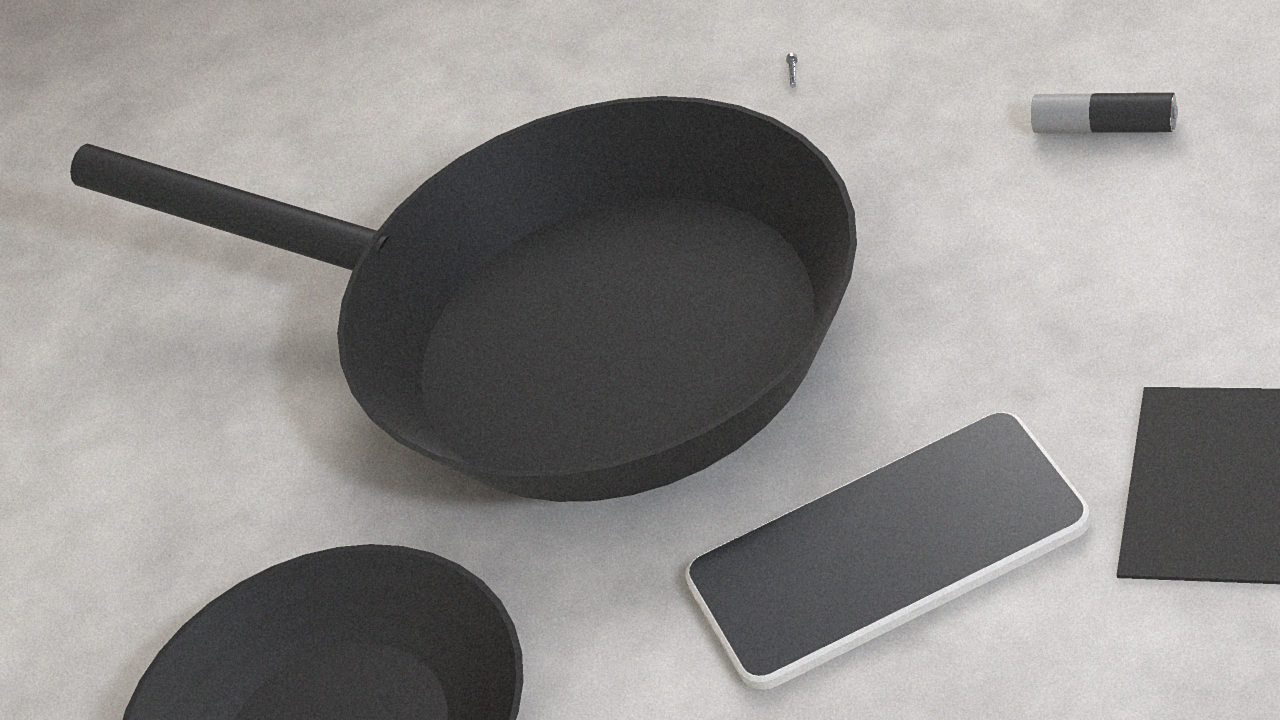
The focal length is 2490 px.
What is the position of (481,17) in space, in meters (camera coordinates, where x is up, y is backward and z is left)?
(0.186, -1.349, 0.086)

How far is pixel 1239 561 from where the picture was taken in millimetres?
971

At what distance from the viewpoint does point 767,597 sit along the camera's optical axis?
1009mm

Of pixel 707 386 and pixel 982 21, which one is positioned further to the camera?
pixel 982 21

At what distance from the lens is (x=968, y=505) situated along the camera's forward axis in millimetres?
1016

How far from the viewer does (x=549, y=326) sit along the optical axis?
1159 mm

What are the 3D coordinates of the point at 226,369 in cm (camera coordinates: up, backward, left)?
(-0.5, -119.9, 19.9)

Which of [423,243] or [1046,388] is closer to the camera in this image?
[1046,388]

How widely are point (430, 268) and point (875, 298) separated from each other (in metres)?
0.215

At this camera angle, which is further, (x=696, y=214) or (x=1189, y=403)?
(x=696, y=214)

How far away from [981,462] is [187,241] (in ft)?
1.503

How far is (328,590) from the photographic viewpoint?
106.0cm

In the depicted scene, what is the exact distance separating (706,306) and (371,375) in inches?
6.14

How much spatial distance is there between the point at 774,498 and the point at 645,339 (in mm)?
119

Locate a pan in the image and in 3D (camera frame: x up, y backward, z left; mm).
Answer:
[571, 289], at (33, -1173, 32)

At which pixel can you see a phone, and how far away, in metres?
(885, 549), 1.011 metres

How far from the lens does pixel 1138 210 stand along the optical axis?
44.21 inches

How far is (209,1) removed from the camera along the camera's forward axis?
1424 millimetres

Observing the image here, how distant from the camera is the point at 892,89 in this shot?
1.223 metres
